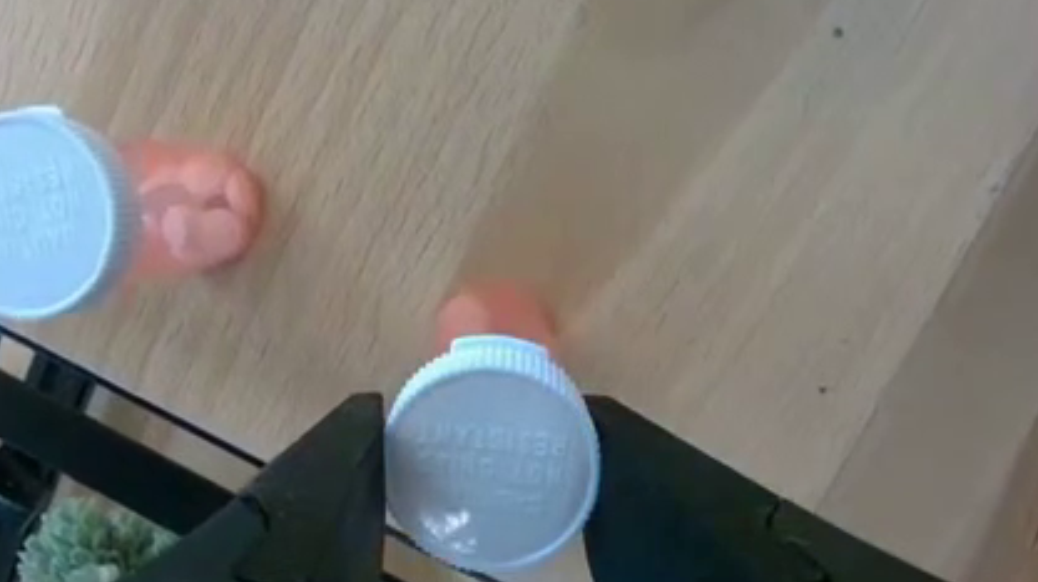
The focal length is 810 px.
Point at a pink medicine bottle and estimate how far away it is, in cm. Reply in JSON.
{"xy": [63, 212], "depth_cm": 9.7}
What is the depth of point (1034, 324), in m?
0.274
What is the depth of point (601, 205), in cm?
14.8
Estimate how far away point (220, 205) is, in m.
0.152
